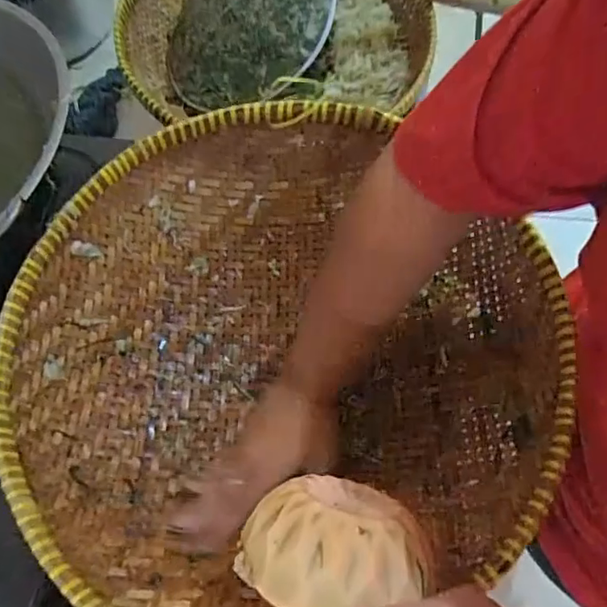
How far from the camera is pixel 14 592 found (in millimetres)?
453

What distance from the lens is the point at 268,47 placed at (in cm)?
66.0

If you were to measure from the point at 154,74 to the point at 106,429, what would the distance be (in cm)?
41.1

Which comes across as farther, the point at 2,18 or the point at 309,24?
the point at 309,24

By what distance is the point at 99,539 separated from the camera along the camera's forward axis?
413 millimetres

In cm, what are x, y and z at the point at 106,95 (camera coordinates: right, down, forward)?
(-29.5, -31.3, 79.8)

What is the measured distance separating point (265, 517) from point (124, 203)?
0.335m

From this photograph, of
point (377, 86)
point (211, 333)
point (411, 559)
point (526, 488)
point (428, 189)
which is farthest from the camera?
point (377, 86)

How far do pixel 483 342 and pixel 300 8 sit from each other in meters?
0.478

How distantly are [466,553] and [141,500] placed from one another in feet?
0.848

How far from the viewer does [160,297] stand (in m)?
0.534

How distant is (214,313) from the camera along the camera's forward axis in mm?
547

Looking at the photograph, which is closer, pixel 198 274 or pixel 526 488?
pixel 526 488

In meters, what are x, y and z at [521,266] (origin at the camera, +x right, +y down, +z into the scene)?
(0.191, -0.033, 0.467)

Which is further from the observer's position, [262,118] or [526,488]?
[262,118]

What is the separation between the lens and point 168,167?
1.734 feet

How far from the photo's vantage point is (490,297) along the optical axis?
492mm

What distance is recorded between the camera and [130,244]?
20.67 inches

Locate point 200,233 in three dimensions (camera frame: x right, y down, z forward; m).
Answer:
(-0.105, -0.072, 0.547)

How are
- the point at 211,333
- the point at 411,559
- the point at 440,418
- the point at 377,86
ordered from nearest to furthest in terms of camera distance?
the point at 411,559, the point at 440,418, the point at 211,333, the point at 377,86

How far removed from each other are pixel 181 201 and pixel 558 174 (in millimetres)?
357

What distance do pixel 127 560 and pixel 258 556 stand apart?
0.163 m

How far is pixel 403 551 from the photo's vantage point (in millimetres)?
291
